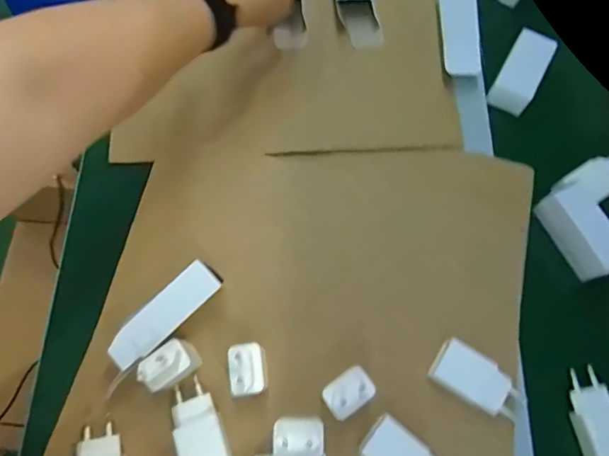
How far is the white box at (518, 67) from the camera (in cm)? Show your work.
Endpoints: (541, 34), (502, 110)
Real size ≈ 10.0 cm
Size in the image = √((541 − 502)² + (110 − 34)²) = 85 px
Focal length ≈ 430 px
Depth = focal length × real size / size in the image = 430 × 10.0 / 85 = 50.6 cm
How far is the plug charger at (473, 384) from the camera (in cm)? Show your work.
Endpoints: (431, 366), (515, 419)
Real size ≈ 8.6 cm
Size in the image = √((515 − 431)² + (419 − 366)²) = 99 px
Depth = focal length × real size / size in the image = 430 × 8.6 / 99 = 37.4 cm
